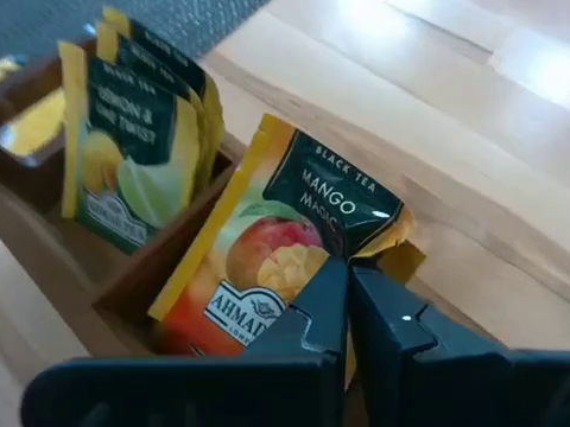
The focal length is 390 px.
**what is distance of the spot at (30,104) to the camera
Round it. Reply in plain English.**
It's about 16cm away.

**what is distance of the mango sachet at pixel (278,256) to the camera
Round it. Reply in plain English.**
It's about 12cm away.

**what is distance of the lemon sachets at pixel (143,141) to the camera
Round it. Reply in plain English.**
It's about 14cm away.

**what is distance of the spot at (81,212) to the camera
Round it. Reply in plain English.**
It's about 17cm away.

